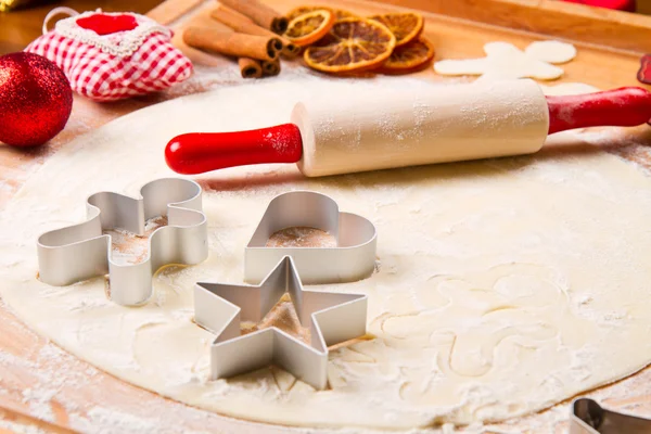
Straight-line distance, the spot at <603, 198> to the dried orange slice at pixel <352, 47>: 17cm.
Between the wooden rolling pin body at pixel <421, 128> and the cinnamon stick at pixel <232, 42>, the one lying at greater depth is the cinnamon stick.
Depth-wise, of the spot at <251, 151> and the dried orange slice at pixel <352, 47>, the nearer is the spot at <251, 151>.
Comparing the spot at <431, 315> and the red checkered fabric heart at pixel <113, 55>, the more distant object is the red checkered fabric heart at pixel <113, 55>.
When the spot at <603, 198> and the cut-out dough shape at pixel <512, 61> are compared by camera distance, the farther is the cut-out dough shape at pixel <512, 61>.
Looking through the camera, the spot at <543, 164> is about 60cm away.
